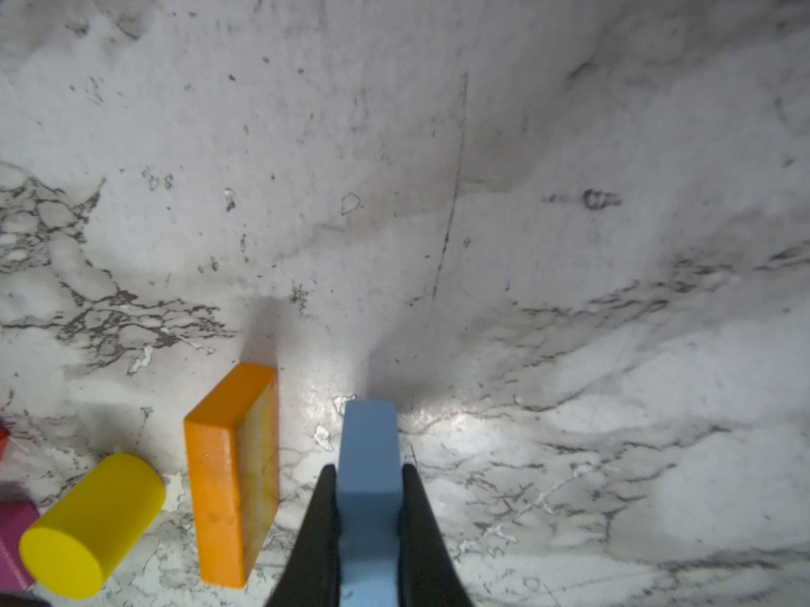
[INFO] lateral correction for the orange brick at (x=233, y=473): left
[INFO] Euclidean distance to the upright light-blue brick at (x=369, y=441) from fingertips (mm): 18
